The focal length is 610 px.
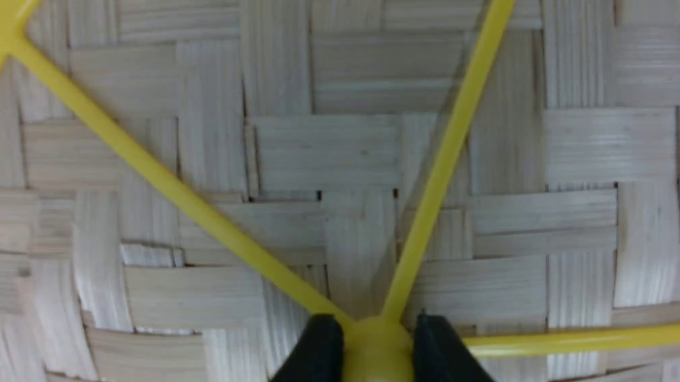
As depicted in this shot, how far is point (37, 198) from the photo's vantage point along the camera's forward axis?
0.446ft

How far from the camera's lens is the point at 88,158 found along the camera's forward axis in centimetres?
13.4

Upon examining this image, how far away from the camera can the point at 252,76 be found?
127 mm

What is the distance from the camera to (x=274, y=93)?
5.02 inches

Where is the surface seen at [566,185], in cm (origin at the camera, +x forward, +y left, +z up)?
(12.8, -4.8, 0.1)

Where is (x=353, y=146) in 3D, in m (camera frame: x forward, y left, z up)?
(0.128, -0.003, 0.009)

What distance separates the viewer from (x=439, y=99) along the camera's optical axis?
0.13 meters

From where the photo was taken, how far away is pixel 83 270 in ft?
0.44

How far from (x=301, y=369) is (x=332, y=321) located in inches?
0.75

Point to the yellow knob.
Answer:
[376,365]

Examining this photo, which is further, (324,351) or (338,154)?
(338,154)

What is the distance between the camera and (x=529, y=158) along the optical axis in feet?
0.42

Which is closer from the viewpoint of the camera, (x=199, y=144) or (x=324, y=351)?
(x=324, y=351)

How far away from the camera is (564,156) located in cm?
12.7

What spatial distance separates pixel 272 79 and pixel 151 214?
0.128 ft

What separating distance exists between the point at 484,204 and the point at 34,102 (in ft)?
0.32

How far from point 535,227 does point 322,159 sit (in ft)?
0.16
